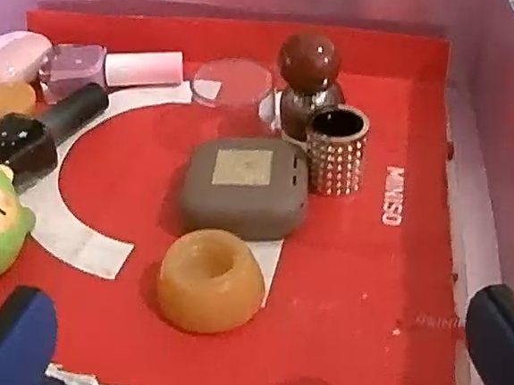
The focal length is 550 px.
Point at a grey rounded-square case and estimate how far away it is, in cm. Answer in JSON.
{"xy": [245, 190], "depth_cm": 20.1}
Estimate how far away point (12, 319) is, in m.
0.088
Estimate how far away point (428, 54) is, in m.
0.277
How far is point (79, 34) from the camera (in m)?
0.312
